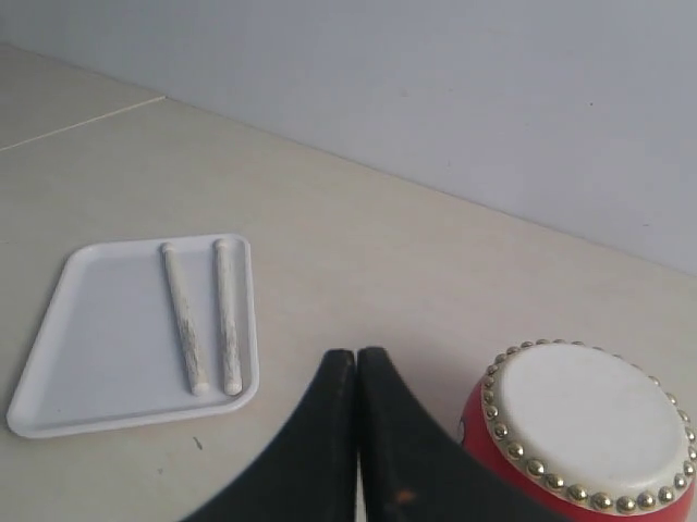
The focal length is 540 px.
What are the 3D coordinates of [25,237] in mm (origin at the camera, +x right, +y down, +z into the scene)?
(-368, -4, 621)

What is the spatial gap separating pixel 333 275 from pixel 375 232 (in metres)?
0.10

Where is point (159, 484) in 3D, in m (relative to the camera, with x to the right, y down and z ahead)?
(-0.133, 0.173, 0.384)

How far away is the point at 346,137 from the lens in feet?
2.51

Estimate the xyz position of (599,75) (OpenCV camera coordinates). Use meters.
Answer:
(0.250, -0.164, 0.535)

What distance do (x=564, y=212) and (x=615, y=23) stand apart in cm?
21.4

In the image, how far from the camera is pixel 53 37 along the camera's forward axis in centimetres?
106.4

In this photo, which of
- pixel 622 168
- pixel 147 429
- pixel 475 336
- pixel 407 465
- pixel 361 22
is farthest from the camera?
pixel 361 22

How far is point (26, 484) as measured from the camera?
0.38 meters

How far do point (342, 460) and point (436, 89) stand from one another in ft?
2.02

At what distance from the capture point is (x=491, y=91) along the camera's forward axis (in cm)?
60.7

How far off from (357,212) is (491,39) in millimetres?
250

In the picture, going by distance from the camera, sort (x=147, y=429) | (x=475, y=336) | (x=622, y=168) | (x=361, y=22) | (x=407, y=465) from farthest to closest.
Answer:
(x=361, y=22), (x=622, y=168), (x=475, y=336), (x=147, y=429), (x=407, y=465)

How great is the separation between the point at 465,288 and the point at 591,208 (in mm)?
183

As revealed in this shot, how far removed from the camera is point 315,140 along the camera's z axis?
2.639ft

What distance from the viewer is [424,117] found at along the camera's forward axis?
676 millimetres

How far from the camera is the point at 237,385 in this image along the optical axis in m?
0.45

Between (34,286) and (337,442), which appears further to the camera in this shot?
(34,286)

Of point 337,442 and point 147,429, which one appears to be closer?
point 337,442

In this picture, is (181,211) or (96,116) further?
(96,116)

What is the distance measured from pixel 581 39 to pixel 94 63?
0.88 metres

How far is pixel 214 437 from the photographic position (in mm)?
415

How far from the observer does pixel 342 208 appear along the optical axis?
0.69m
